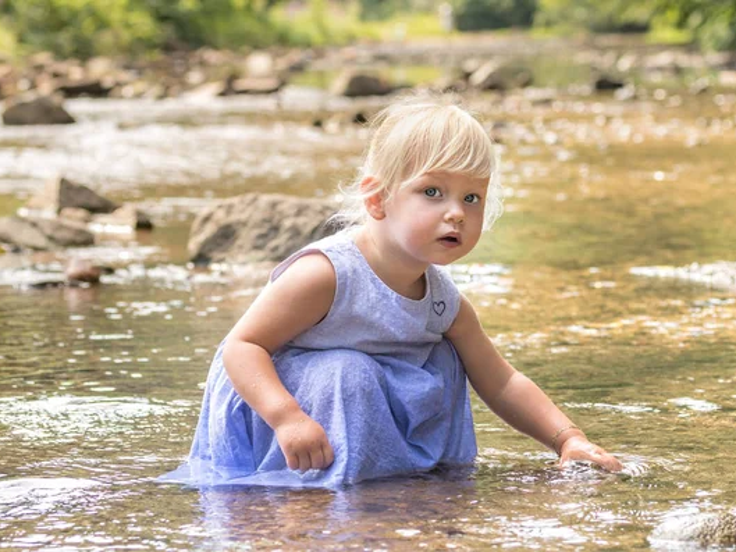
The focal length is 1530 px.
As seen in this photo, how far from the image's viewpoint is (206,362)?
16.4 ft

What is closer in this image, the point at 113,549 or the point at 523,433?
the point at 113,549

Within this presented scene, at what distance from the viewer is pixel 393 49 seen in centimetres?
4834

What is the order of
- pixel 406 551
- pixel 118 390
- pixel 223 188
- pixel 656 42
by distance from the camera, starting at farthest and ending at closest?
pixel 656 42 > pixel 223 188 > pixel 118 390 > pixel 406 551

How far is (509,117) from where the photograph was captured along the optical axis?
18.4 metres

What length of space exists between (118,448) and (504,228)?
4858 millimetres

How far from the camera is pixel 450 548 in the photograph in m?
2.85

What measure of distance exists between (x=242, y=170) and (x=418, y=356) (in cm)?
910

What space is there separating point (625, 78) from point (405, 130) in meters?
24.9

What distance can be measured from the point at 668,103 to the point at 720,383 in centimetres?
1627

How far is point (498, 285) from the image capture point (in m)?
6.49

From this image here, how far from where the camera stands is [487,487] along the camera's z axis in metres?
3.42

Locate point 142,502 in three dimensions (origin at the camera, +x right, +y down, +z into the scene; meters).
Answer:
(-0.48, 0.49, 3.28)

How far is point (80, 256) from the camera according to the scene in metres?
7.65

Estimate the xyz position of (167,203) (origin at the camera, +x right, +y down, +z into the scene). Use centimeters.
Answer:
(-133, -48, 1018)

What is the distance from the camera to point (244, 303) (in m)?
6.18

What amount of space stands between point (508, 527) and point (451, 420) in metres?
0.67

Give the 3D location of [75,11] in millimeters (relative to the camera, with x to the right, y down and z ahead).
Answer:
(-6805, -6157, 35605)

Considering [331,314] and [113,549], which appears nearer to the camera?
[113,549]

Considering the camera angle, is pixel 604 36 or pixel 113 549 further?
pixel 604 36

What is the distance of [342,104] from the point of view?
21911mm

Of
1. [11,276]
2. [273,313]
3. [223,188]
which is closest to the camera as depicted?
[273,313]

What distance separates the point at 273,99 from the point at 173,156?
9.61m
